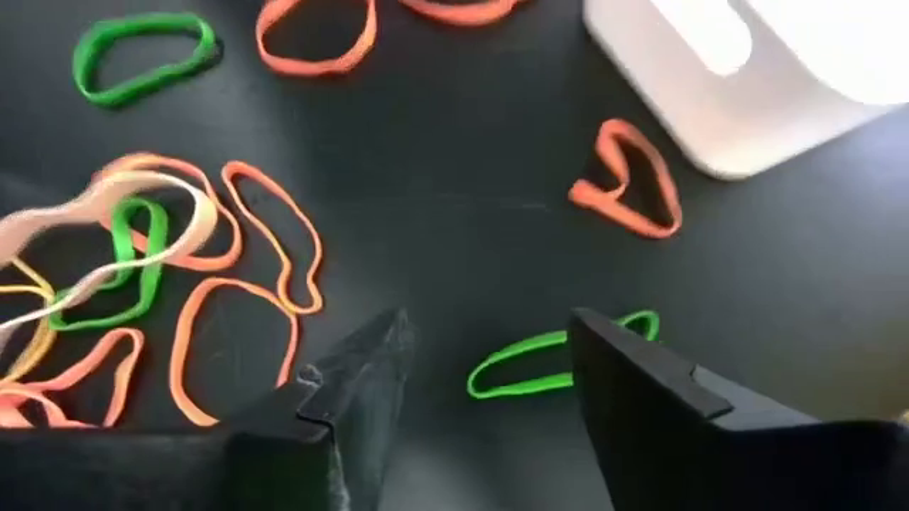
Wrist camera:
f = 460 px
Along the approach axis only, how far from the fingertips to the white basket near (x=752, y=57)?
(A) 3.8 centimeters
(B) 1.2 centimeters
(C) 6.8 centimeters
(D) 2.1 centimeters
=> (C) 6.8 centimeters
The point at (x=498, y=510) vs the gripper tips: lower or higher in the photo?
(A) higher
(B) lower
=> (B) lower
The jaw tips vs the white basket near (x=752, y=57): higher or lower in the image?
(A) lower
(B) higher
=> (A) lower
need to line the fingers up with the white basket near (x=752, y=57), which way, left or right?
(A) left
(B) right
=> (B) right
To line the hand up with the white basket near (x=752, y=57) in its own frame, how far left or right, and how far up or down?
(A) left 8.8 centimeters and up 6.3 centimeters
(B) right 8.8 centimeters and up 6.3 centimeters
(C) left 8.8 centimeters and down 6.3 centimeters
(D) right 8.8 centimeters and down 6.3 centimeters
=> (B) right 8.8 centimeters and up 6.3 centimeters
